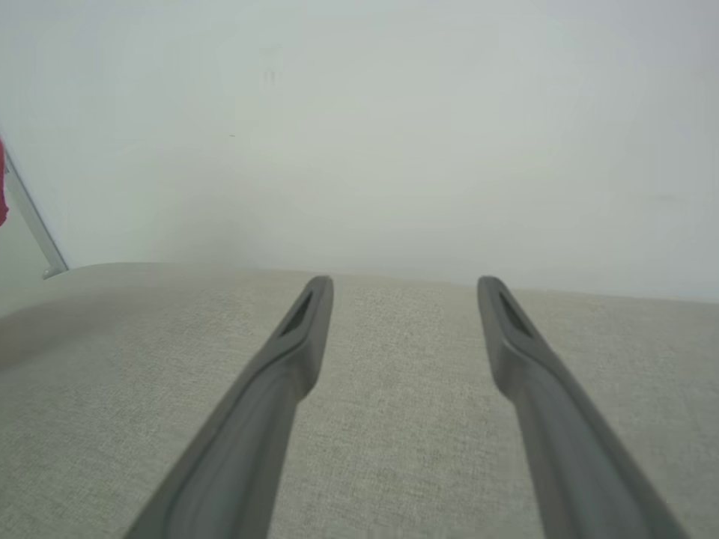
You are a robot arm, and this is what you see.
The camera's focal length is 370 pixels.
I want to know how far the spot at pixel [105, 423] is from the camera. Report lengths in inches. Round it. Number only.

12

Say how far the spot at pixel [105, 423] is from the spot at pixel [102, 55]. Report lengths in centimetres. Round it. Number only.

65

